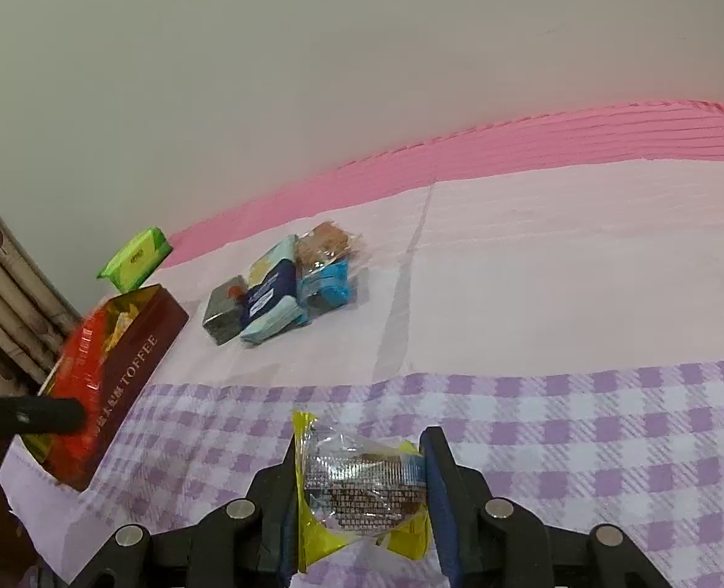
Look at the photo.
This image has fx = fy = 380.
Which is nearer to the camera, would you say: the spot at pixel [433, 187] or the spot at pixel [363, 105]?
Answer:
the spot at pixel [433, 187]
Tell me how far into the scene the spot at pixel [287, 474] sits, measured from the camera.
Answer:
about 8.7 cm
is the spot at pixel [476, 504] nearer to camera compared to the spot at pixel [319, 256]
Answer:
yes
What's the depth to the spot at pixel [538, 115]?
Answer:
about 42.9 cm
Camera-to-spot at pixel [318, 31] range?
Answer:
about 41.7 cm
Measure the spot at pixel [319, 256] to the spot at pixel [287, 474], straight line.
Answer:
about 25.1 cm
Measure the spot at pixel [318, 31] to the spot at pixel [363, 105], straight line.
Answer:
about 12.7 cm
